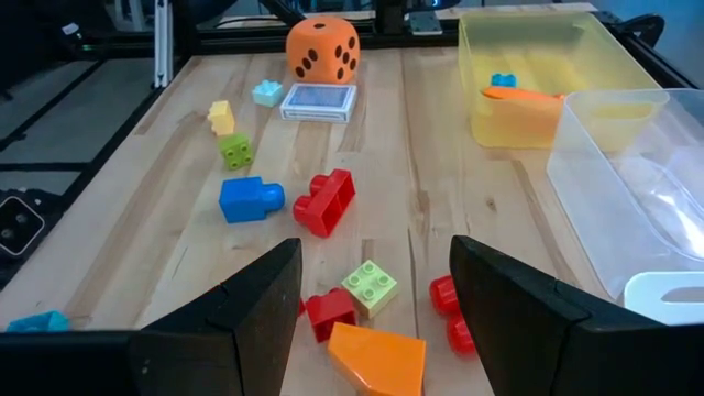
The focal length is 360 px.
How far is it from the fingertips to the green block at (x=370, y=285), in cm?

17.7 centimeters

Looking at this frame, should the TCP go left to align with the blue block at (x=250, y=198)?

yes

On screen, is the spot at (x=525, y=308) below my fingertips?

yes

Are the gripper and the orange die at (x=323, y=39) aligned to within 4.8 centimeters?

no

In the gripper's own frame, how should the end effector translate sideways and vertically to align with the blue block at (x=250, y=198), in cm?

left: 10.5 centimeters; down: 6.5 centimeters

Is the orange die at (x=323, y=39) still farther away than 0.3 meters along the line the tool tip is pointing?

yes

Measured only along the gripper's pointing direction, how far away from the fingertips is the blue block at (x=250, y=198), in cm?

22.0 centimeters

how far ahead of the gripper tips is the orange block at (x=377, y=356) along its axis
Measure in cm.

8.2 centimeters

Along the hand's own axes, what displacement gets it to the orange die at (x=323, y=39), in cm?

left: 4.7 centimeters; up: 8.6 centimeters; forward: 43.0 centimeters

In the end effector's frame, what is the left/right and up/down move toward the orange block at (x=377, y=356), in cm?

right: 0.7 centimeters; down: 12.1 centimeters

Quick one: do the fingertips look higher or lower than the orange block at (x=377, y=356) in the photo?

higher

